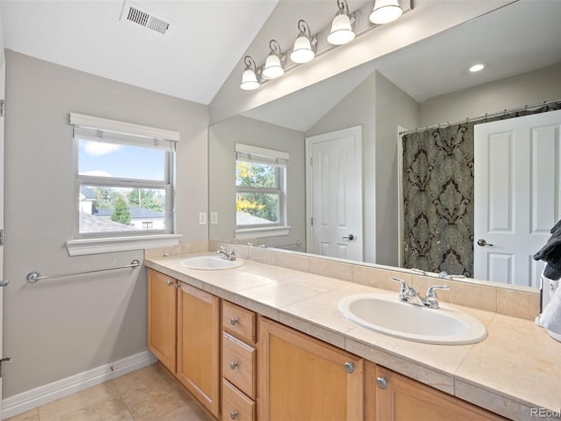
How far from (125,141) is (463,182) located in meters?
2.25

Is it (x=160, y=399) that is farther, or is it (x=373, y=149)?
(x=160, y=399)

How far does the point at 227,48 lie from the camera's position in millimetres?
2273

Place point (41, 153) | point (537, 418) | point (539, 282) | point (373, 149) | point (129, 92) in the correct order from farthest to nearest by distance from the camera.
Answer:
point (129, 92) > point (41, 153) > point (373, 149) > point (539, 282) > point (537, 418)

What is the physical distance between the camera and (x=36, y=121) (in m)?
1.86

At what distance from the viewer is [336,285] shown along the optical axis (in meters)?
1.54

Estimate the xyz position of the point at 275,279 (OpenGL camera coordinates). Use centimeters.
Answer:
(-3, -40, -168)

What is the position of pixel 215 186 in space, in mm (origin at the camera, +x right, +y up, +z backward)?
(-591, 221, -2619)

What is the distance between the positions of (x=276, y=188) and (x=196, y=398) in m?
1.46

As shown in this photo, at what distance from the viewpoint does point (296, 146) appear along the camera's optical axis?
6.43ft

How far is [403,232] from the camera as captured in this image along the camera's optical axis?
1.44 meters

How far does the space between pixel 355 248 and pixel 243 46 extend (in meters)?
1.81

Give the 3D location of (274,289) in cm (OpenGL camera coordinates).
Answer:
(-3, -41, -148)

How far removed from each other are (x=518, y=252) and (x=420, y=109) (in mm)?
727

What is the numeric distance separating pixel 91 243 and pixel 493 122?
247 cm

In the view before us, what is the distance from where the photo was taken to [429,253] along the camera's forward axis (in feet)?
4.45

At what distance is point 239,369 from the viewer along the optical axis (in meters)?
1.38

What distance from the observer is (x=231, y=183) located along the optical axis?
251 cm

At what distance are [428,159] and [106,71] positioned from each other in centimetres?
225

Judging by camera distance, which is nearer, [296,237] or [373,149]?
[373,149]

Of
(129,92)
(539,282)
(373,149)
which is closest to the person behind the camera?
(539,282)

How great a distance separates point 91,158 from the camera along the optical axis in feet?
6.94

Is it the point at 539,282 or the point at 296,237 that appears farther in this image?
the point at 296,237
